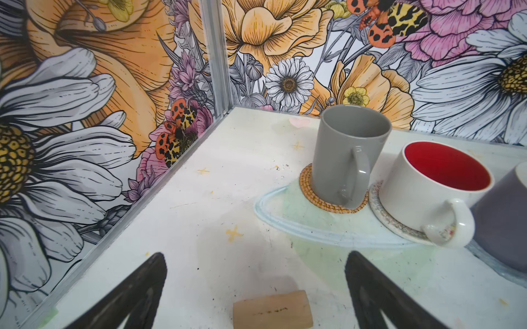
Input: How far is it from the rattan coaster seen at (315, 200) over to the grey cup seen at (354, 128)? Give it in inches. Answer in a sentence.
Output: The rattan coaster seen at (315, 200) and the grey cup seen at (354, 128) sit about 4 inches from each other.
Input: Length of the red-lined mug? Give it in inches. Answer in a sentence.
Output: Measured along its longest side, the red-lined mug is about 4 inches.
